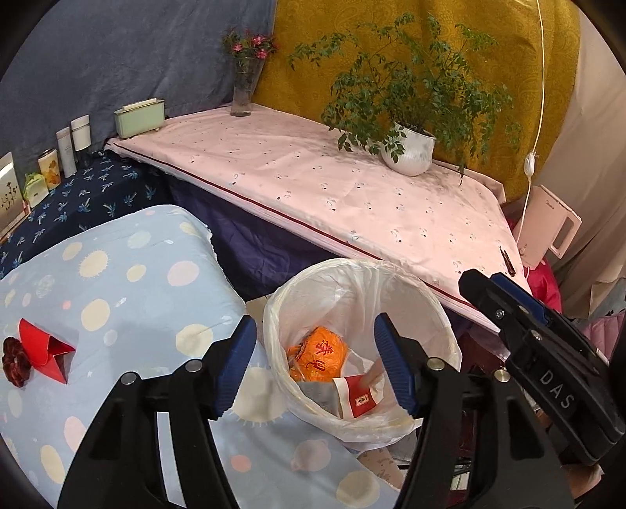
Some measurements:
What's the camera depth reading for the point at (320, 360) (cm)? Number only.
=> 39
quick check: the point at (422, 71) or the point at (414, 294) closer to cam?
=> point at (414, 294)
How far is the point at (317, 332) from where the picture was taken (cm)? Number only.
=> 43
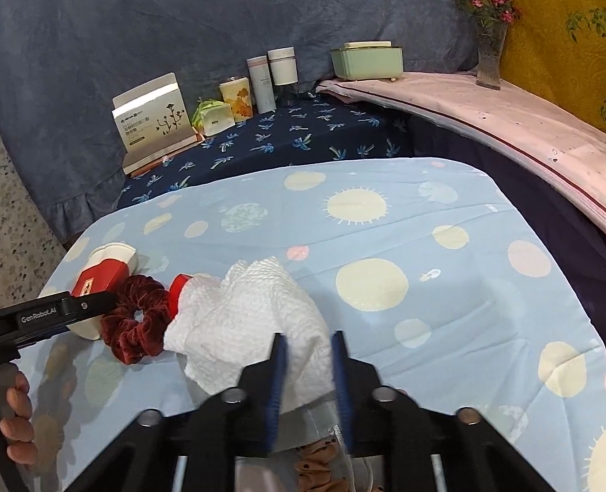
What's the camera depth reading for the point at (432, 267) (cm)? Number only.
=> 21
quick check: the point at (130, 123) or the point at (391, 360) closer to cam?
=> point at (391, 360)
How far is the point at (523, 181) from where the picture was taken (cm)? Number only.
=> 41
